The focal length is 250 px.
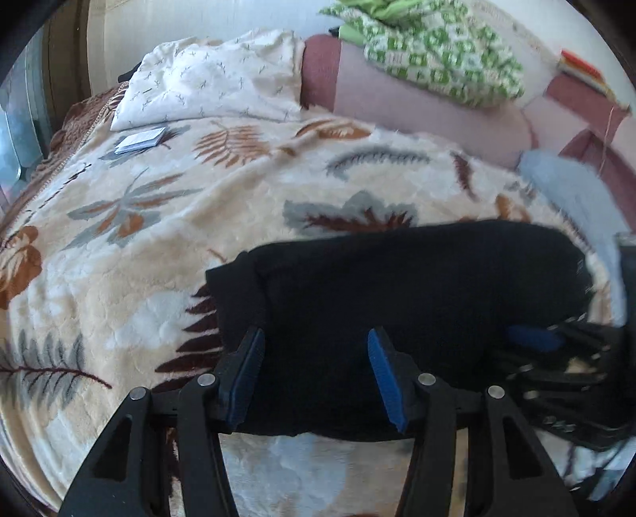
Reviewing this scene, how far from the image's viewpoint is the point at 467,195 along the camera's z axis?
330 millimetres

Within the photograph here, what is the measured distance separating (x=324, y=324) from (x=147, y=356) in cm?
11.0

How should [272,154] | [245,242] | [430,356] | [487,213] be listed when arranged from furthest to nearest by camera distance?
[487,213], [272,154], [245,242], [430,356]

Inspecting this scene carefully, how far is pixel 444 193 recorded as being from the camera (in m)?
0.32

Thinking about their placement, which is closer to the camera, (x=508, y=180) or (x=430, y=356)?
(x=430, y=356)

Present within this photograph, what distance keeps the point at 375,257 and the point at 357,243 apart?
1.5 cm

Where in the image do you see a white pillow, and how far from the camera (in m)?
[215, 84], 0.322 m

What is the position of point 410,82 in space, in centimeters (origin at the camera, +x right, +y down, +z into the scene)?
(21.2, -41.9, 40.4)

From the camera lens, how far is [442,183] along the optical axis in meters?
0.33

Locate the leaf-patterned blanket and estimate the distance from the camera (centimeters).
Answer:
[159,239], 16.5 centimeters

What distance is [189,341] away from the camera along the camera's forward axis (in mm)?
131

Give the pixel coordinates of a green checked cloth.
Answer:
(437, 52)

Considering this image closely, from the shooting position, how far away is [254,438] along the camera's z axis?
4.20 inches

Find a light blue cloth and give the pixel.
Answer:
(565, 187)

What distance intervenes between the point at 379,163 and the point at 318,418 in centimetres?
33.4

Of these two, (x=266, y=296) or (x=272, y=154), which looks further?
(x=272, y=154)

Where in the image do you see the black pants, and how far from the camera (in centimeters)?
(398, 286), 14.9 centimeters

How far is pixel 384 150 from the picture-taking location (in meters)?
0.37

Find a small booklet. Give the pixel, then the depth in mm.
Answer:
[139, 139], 284 mm

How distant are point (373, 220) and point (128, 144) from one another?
39.7 centimetres

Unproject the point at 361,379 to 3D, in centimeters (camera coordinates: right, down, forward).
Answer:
(2.3, 5.7, 11.5)

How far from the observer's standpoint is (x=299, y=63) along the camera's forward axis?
0.41m

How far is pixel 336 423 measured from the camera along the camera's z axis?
0.356ft
